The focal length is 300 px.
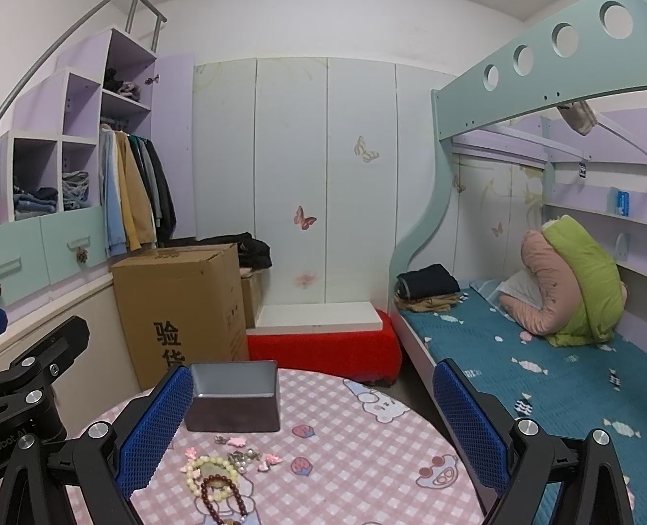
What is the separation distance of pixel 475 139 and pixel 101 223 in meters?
2.008

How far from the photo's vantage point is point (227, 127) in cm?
151.7

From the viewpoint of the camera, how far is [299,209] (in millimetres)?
1654

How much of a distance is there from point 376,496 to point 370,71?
6.116 ft

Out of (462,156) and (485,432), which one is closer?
(485,432)

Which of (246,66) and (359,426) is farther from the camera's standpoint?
(246,66)

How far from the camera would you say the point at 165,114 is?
1389 millimetres

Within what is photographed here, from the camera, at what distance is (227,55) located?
1411mm

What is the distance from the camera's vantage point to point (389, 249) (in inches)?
68.02

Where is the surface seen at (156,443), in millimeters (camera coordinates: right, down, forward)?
(-51, 55, 69)

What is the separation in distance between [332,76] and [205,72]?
29.38 inches

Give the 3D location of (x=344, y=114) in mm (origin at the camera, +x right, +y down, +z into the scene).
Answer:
(126, -837, 1542)

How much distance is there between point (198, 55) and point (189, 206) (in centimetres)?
97.1

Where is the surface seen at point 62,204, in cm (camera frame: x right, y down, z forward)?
(-94.2, -23.5, 77.2)

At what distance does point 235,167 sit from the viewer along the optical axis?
1.572 metres

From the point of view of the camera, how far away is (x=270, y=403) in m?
0.363

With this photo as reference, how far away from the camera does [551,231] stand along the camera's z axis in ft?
3.962

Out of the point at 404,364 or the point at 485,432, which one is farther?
the point at 404,364

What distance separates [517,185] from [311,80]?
4.766 ft

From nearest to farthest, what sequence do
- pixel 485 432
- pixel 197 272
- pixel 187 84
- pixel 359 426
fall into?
pixel 485 432, pixel 359 426, pixel 197 272, pixel 187 84

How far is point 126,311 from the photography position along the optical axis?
38.20 inches

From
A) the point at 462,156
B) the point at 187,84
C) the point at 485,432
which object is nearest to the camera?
the point at 485,432

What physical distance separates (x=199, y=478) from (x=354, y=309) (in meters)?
1.434
